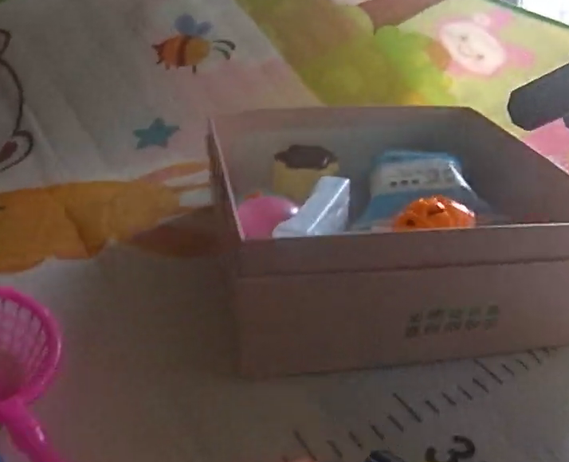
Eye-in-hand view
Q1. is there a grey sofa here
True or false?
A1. False.

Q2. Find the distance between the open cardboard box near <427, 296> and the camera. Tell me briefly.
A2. Around 25.2 cm.

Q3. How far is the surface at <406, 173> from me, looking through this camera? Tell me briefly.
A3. Roughly 36.0 cm from the viewpoint.

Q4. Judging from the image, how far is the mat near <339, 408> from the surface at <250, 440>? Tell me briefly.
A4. approx 4.2 cm

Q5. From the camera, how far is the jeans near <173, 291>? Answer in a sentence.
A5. This photo doesn't show any jeans.

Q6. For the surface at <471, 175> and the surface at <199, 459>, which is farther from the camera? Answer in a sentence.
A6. The surface at <471, 175> is more distant.

